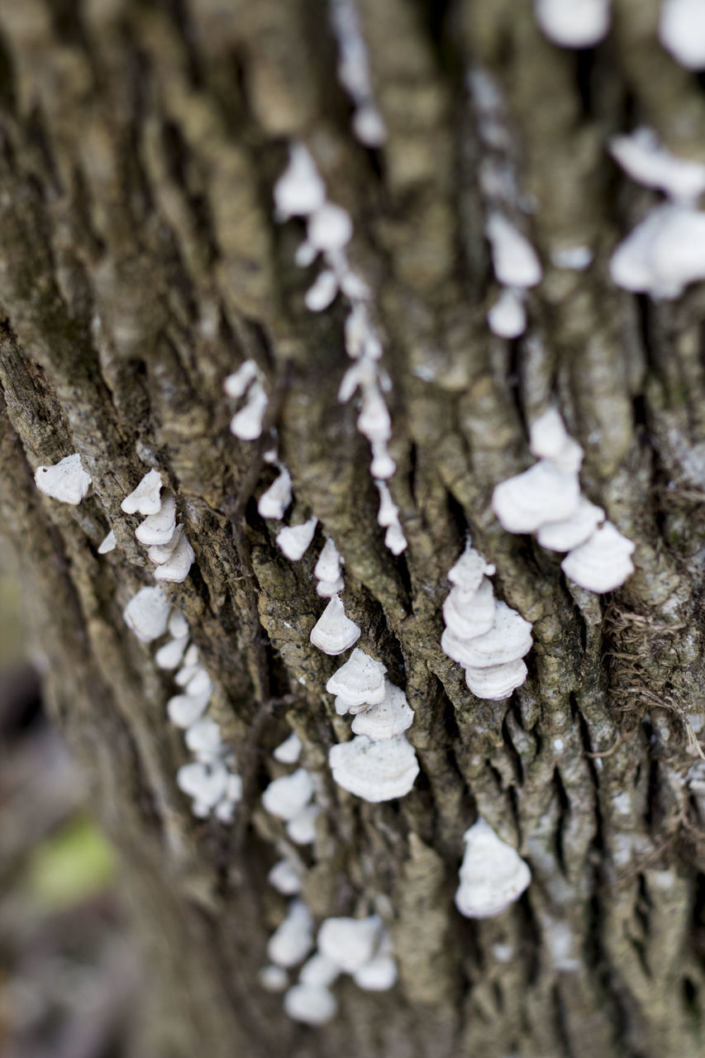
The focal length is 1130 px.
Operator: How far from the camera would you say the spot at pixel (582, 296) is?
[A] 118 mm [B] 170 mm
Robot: B
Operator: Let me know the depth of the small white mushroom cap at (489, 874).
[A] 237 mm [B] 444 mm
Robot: A
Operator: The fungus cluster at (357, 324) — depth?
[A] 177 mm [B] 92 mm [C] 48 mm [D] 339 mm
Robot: A
